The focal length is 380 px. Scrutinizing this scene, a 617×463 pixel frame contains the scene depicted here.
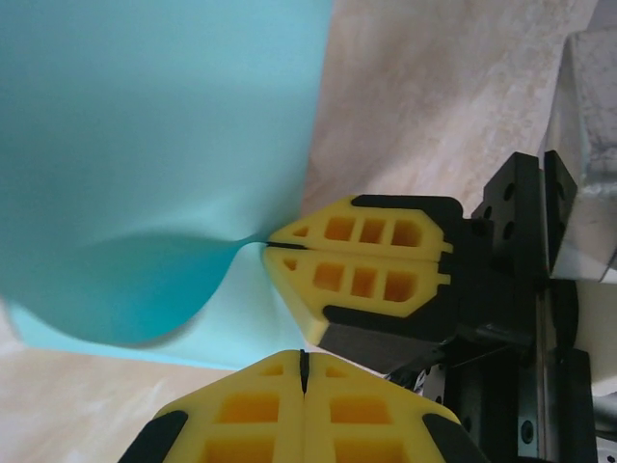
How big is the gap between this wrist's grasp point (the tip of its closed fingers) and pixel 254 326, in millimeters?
59

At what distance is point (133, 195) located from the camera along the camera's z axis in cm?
9.8

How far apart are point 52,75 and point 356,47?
0.10 m

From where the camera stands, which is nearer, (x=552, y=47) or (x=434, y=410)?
(x=434, y=410)

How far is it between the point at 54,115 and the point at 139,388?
0.09 m

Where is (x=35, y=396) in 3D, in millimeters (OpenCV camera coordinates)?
(-71, 43, 100)

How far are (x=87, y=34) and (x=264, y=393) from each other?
80 mm

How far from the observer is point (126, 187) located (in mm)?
96

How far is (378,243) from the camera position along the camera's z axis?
0.433ft

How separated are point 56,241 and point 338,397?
0.07 m

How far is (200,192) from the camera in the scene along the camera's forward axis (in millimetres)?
114

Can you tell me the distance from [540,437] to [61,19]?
0.485 ft

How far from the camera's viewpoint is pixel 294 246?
13.8 centimetres

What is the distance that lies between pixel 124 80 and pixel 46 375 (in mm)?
79

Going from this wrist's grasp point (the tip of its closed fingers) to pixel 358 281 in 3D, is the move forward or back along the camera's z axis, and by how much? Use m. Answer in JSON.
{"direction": "forward", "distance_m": 0.031}

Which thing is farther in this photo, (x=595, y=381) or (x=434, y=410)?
(x=595, y=381)

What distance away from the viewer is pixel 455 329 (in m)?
0.11

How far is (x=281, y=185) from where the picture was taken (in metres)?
0.14

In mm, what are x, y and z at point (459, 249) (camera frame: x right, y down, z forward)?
(50, 5, 121)

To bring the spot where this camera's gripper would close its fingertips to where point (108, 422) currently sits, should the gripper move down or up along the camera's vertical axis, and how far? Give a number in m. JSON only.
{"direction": "down", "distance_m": 0.027}

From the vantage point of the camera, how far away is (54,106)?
78 millimetres

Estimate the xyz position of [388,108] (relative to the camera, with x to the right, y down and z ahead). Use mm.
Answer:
(40, -59, 176)

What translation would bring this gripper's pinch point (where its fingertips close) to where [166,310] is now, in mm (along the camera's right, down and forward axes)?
(-44, -10, 28)

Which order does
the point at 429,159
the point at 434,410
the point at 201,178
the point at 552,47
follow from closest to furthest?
the point at 434,410, the point at 201,178, the point at 429,159, the point at 552,47

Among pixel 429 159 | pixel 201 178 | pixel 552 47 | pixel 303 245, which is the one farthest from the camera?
pixel 552 47

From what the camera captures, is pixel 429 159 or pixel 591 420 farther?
pixel 429 159

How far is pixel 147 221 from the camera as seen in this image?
0.342 ft
